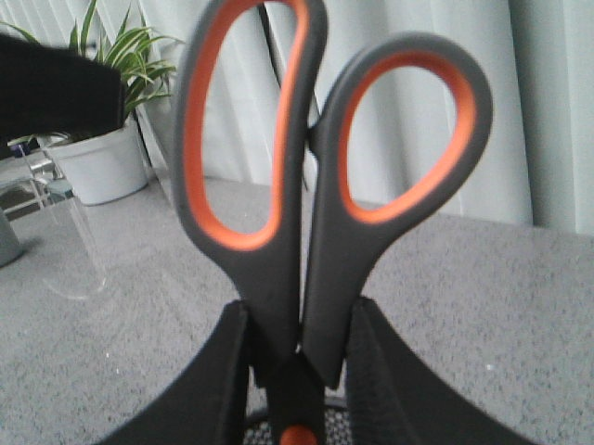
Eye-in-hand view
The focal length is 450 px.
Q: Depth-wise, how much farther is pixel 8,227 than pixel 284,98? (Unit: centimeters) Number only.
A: 62.6
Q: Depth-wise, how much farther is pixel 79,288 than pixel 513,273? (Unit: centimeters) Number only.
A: 17.5
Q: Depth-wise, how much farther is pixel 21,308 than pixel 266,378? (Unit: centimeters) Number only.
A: 43.5
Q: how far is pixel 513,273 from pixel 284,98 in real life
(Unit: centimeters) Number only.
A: 34.2
